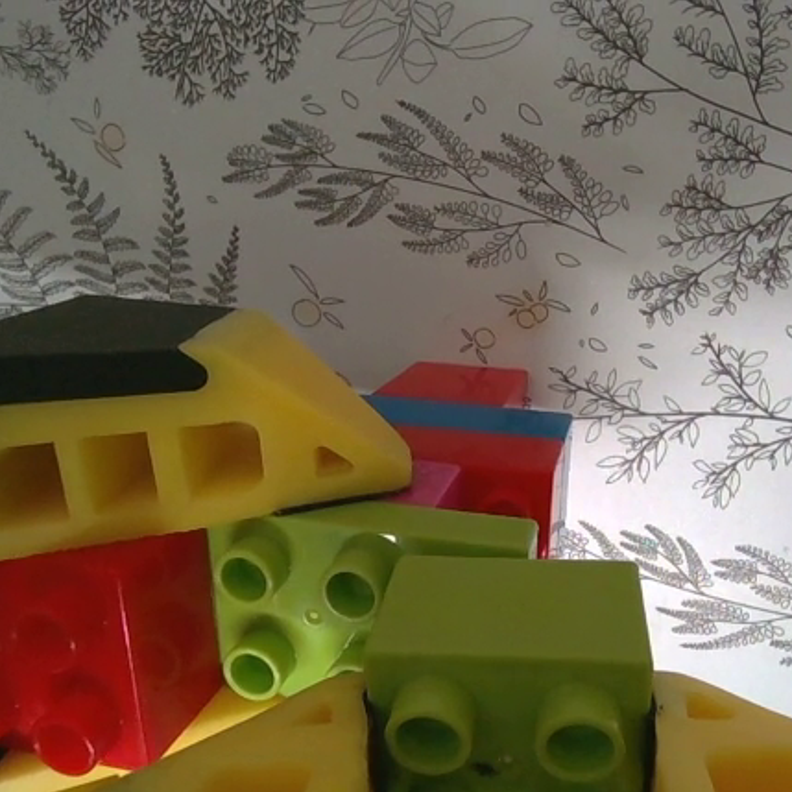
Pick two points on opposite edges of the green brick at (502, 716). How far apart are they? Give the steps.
Actual size ≈ 3.1 cm
Opposite edges: (375, 714), (649, 720)
Apparent size = √((649 − 375)² + (720 − 714)²) = 274 px
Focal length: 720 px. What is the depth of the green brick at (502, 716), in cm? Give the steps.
Distance from the camera = focal length × actual size ÷ apparent size = 720 × 3.1 ÷ 274 = 8.1 cm
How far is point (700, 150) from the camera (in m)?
0.17
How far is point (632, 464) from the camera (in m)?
0.20
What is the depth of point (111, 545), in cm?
9.4
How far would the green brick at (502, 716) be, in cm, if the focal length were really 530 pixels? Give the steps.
Distance from the camera = focal length × actual size ÷ apparent size = 530 × 3.1 ÷ 274 = 6.0 cm
